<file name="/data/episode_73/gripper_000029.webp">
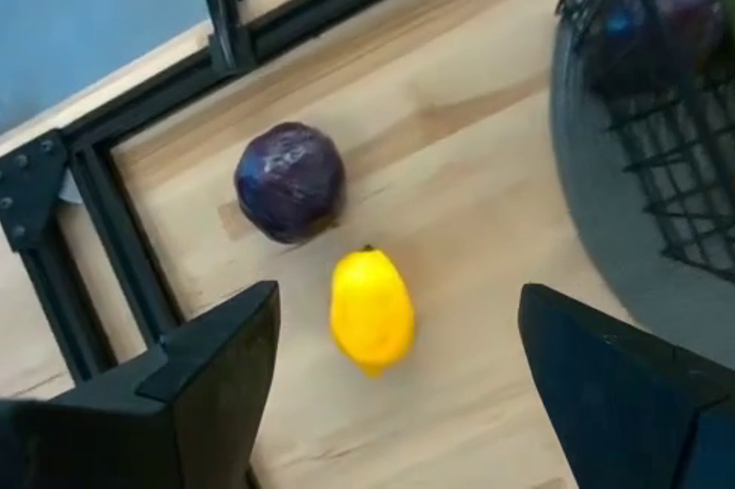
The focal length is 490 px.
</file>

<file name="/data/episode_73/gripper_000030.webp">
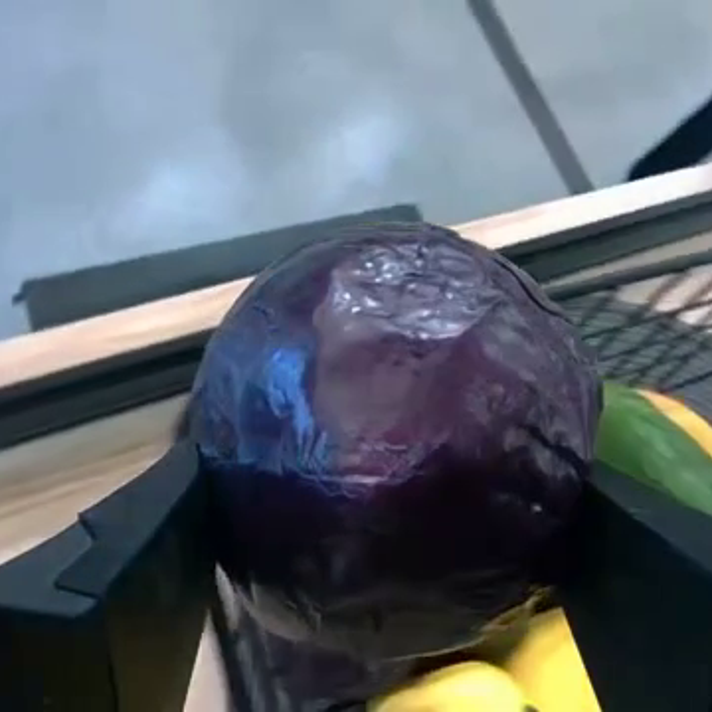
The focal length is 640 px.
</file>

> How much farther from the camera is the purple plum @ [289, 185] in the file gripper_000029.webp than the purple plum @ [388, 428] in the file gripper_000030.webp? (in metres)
0.181
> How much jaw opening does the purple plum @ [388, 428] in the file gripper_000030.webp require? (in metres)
0.056
